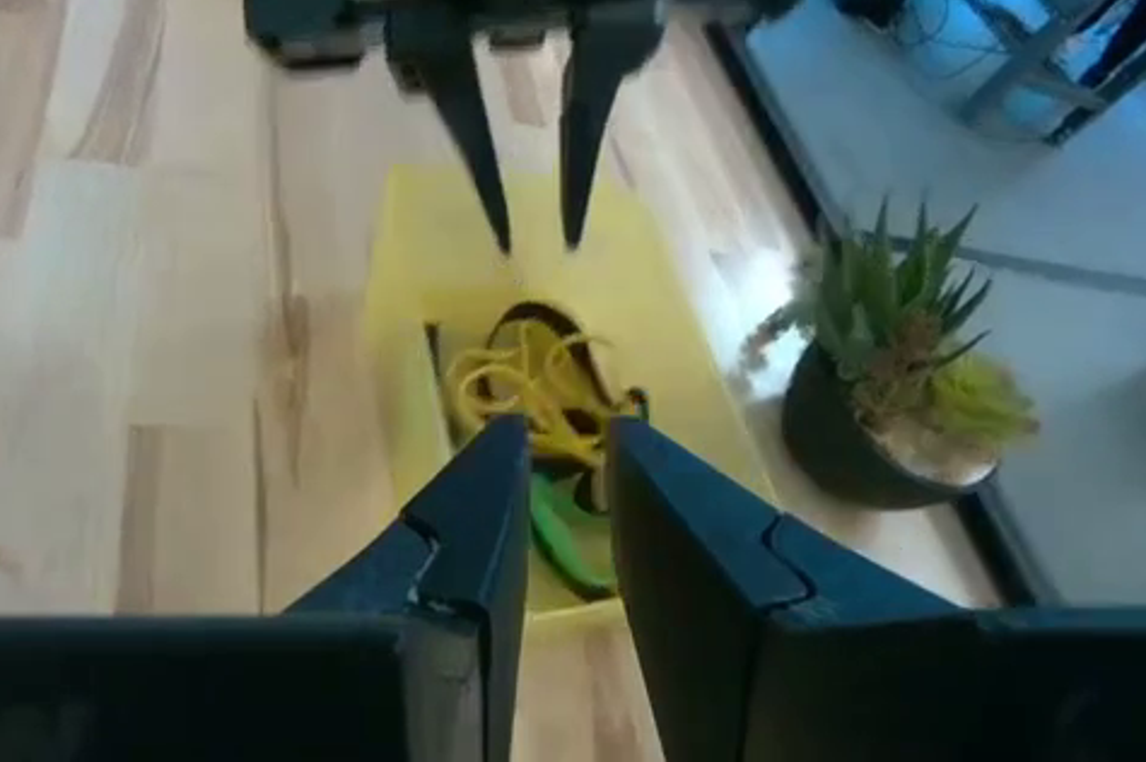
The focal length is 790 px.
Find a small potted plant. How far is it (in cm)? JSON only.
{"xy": [908, 411], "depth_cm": 34.3}
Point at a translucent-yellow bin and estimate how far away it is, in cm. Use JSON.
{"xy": [447, 283], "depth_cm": 37.1}
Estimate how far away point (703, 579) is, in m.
0.07
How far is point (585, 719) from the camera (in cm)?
28.0
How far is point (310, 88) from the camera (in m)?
0.42
